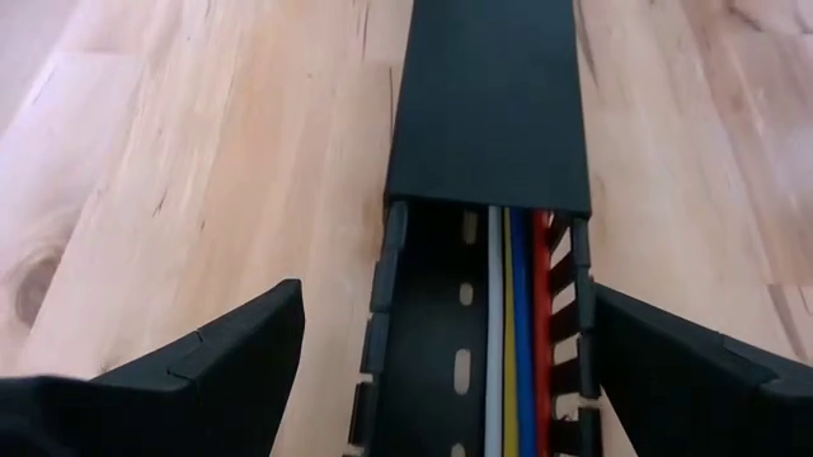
### What's the distance from the claw tips to the black duct at <489, 102>? No need to be exact.
6 cm

